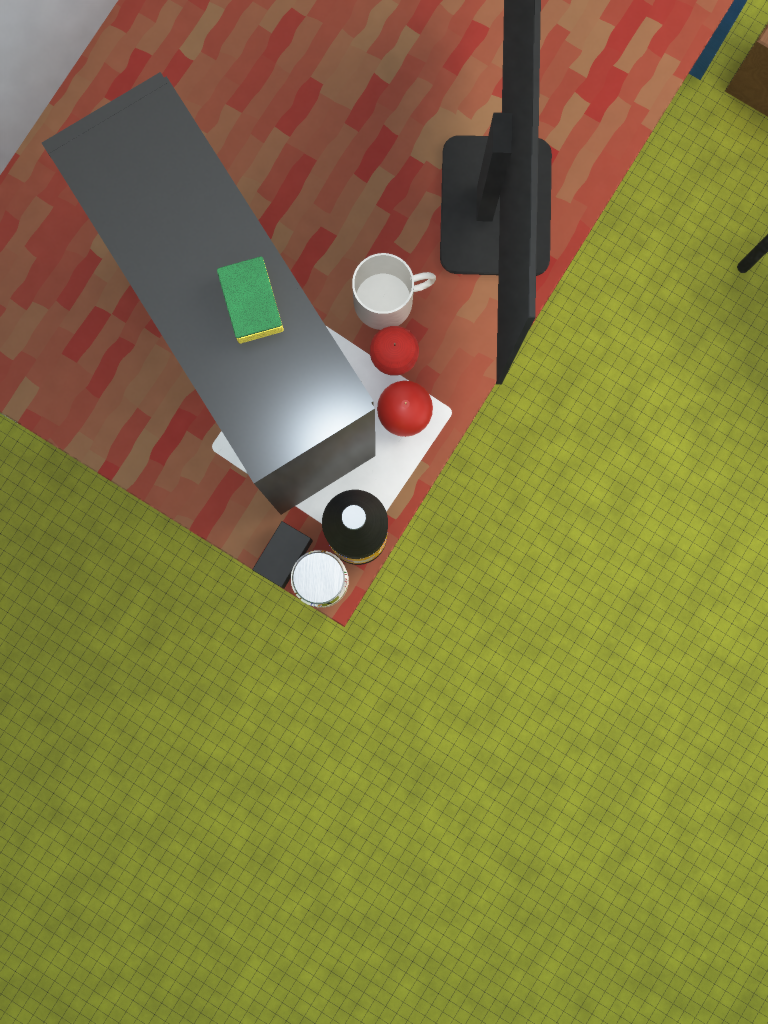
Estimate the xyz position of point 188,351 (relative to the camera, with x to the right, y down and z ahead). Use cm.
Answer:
(-23.5, -19.3, 144.9)

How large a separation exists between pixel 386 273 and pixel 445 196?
15.2 centimetres

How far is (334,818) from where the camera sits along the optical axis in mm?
2685

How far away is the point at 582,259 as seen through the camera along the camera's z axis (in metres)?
2.81

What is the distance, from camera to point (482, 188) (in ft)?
5.76

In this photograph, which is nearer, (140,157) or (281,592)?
(140,157)

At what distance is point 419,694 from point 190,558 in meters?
0.60

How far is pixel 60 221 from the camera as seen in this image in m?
1.87

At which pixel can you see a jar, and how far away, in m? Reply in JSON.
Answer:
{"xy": [319, 579], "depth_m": 1.716}

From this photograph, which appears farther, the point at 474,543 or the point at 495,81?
the point at 474,543

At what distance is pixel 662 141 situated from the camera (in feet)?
9.31

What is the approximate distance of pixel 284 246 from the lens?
1871 mm

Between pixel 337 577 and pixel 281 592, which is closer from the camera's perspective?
pixel 337 577

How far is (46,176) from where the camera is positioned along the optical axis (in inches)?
74.02

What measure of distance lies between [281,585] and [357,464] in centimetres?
21.5

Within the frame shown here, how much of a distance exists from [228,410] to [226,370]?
0.05m

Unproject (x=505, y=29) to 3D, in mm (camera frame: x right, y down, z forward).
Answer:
(177, -702, 1755)

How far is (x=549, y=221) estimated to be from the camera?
6.123ft

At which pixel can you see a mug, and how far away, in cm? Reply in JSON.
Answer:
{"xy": [385, 290], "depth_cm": 186.1}
